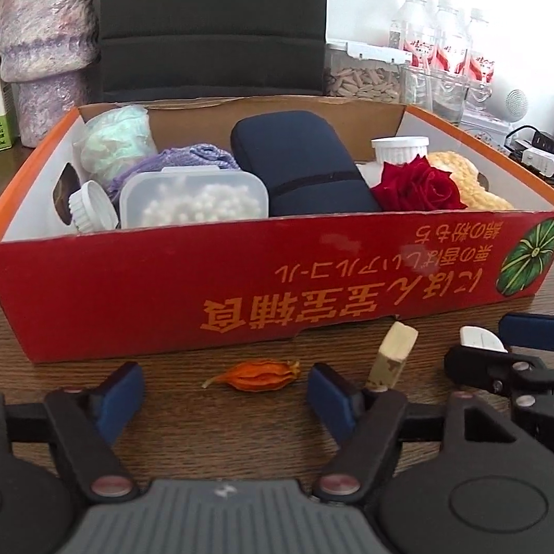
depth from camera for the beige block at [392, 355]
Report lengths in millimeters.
141 mm.

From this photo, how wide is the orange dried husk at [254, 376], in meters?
0.014 m.

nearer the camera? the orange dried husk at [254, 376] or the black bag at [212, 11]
The orange dried husk.

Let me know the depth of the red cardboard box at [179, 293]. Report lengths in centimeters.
15.6 cm.

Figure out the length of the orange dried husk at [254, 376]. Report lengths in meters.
0.037 m.

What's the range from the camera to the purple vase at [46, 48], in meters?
0.358 m.

